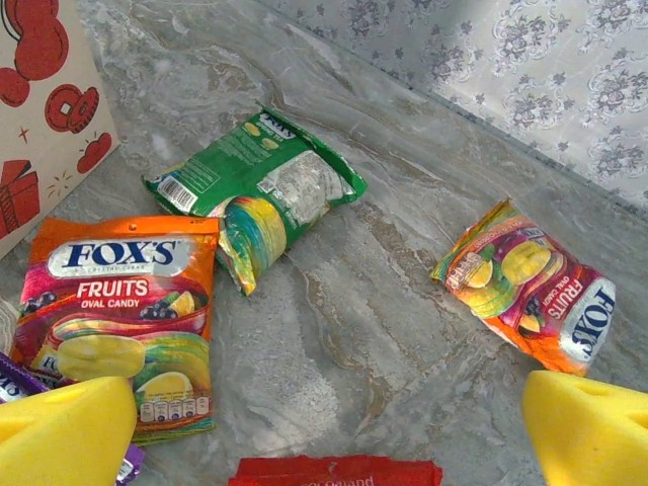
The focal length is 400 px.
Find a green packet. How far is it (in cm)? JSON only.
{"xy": [268, 179], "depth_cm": 32.6}
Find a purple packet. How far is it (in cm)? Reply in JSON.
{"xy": [18, 384], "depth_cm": 23.1}
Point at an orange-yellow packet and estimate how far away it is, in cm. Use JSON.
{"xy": [543, 301], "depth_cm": 34.0}
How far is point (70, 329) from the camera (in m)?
0.252
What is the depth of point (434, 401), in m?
0.311
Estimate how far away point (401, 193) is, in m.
0.406
